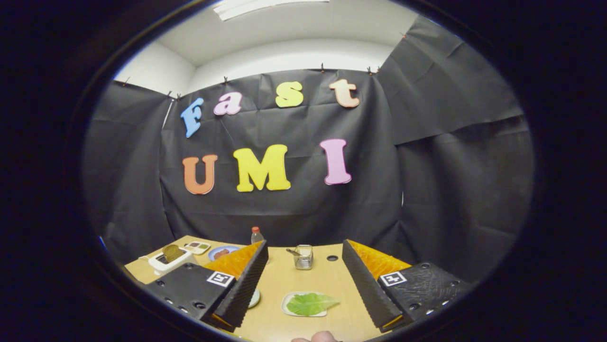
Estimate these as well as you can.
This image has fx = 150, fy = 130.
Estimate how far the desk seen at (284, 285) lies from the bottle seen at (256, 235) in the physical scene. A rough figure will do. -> About 27 cm.
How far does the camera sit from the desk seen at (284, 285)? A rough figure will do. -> About 42 cm.
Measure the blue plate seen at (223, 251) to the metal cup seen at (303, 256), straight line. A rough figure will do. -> About 46 cm.
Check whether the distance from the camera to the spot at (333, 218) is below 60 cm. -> Nope.
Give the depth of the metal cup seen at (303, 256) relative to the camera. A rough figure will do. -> About 55 cm.
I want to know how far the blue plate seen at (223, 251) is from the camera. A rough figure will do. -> About 63 cm.
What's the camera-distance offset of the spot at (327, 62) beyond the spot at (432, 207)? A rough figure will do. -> About 37 cm.
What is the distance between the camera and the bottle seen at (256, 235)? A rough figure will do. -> About 57 cm.
